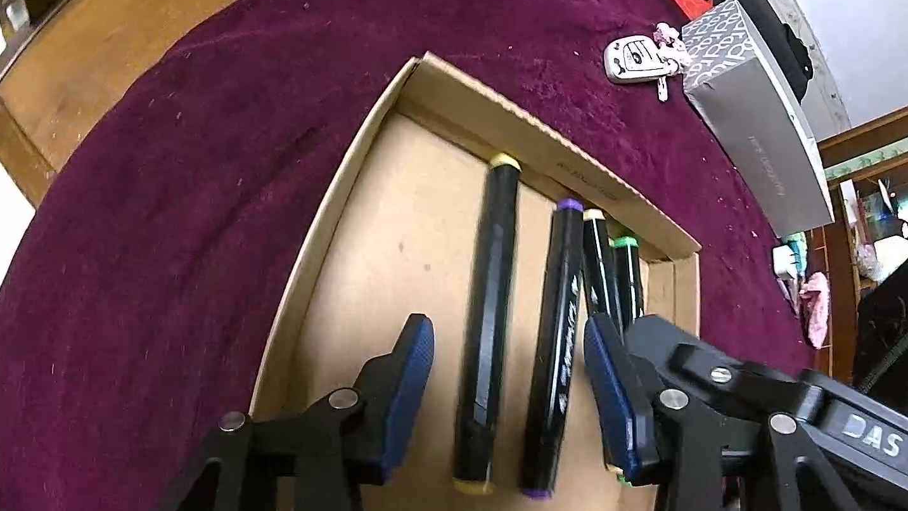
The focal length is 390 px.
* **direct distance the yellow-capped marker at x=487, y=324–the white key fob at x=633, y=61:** 25.0 cm
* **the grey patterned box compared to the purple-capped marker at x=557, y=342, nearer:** The purple-capped marker
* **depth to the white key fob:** 28.6 cm
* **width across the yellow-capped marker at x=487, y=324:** 1.6 cm
